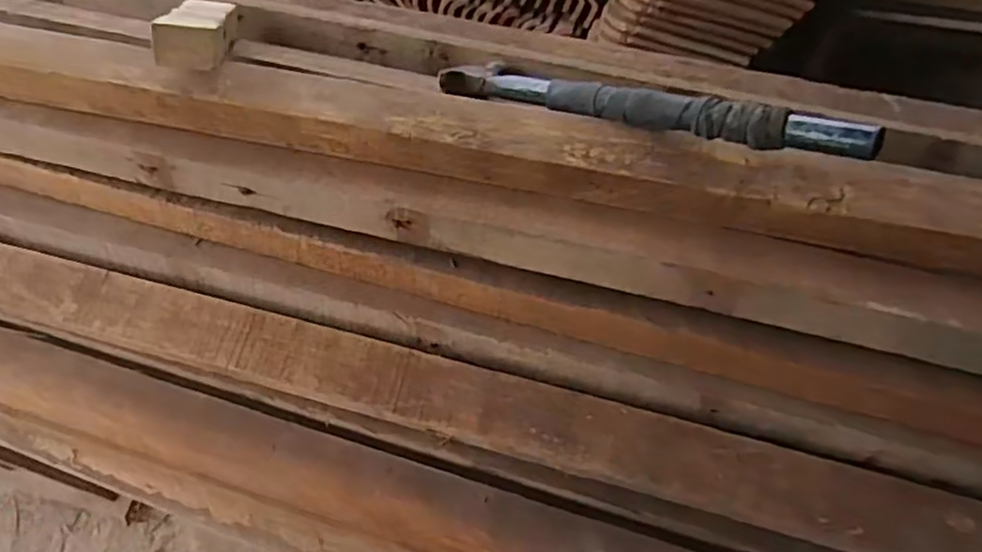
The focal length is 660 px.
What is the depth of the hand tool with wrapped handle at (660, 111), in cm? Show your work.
Endpoints: (444, 69), (881, 148)
Physical size ≈ 33.1 cm
Apparent size = √((881 − 444)² + (148 − 69)²) = 444 px
Depth = focal length × physical size ÷ apparent size = 660 × 33.1 ÷ 444 = 49.2 cm
